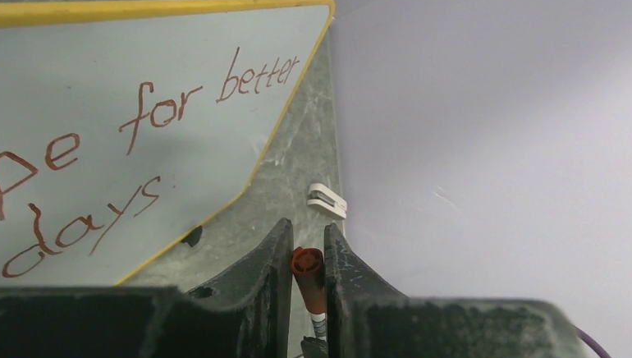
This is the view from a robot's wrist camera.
pixel (59, 284) z distance from camera (millimetres): 253
depth to pixel (162, 283) (millimetres): 402
viewer distance to pixel (438, 24) (millimetres): 712
pixel (559, 134) depth value (millimetres): 574
distance camera to pixel (183, 167) (millimetres): 292
pixel (480, 40) observed depth (millimetres): 663
pixel (206, 83) depth (from camera) (millimetres): 238
range pixel (480, 40) to pixel (162, 283) (millimetres): 670
